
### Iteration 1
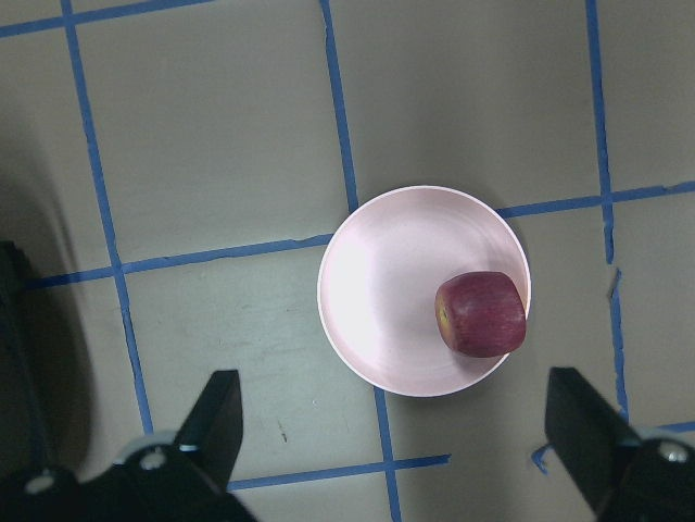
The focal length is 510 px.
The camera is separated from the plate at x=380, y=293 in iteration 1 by 49.3 cm.

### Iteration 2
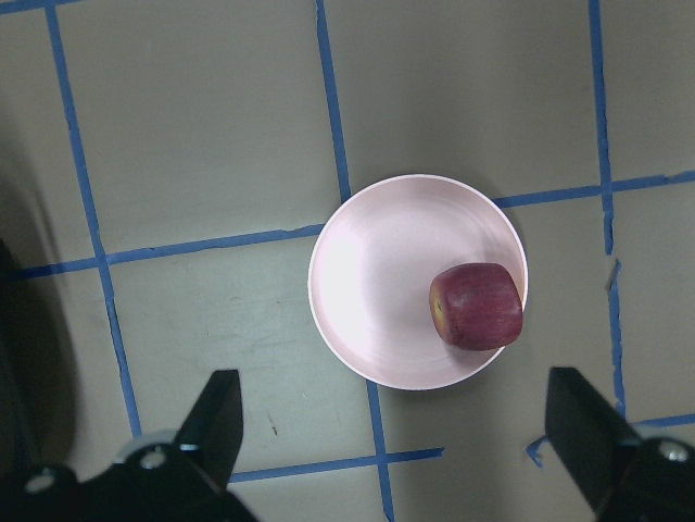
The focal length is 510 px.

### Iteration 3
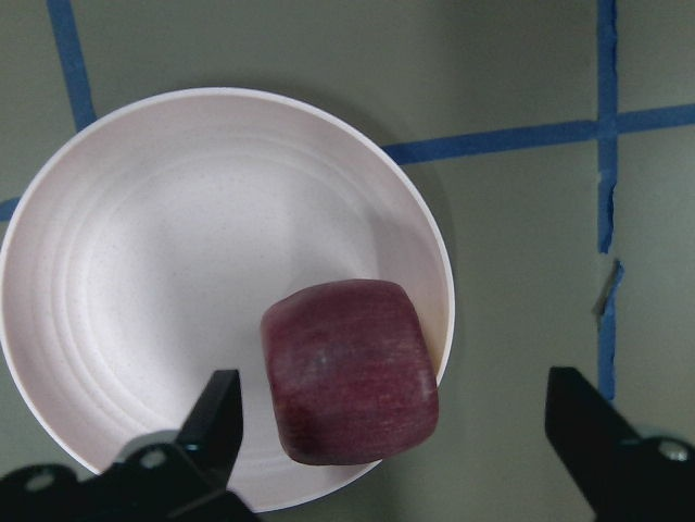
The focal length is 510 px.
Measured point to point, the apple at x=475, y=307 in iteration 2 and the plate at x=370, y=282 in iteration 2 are 11.0 cm apart.
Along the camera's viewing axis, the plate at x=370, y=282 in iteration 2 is 47.9 cm out.
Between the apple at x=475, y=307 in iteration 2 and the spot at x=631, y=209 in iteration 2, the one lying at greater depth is the spot at x=631, y=209 in iteration 2.
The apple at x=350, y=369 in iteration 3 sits 18.1 cm from the camera.
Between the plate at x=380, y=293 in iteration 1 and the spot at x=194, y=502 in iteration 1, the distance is 41.6 cm.
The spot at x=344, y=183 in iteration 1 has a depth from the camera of 48.7 cm.
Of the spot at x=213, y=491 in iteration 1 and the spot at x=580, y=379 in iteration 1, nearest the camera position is the spot at x=213, y=491 in iteration 1.
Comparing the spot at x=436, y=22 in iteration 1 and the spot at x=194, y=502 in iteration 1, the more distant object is the spot at x=436, y=22 in iteration 1.
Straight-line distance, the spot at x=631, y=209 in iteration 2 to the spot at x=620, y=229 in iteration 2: 2.1 cm.
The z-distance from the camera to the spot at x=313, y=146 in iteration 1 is 48.3 cm.
